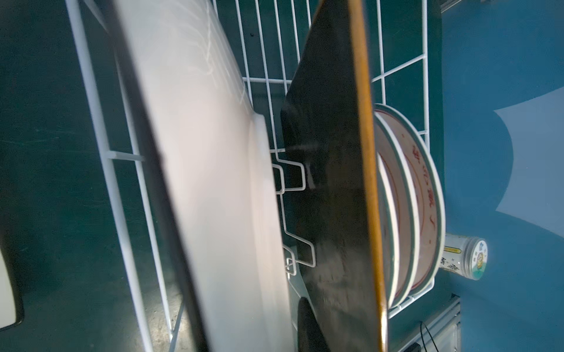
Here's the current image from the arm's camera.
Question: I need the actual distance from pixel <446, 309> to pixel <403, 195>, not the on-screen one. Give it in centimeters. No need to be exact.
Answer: 63 centimeters

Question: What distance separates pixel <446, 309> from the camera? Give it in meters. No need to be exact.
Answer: 0.54 meters

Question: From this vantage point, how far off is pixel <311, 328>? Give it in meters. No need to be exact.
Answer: 0.07 meters

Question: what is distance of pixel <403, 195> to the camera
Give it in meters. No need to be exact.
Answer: 0.13 meters

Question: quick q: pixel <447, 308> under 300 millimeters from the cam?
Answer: no

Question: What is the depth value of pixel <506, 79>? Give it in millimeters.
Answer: 415 millimeters

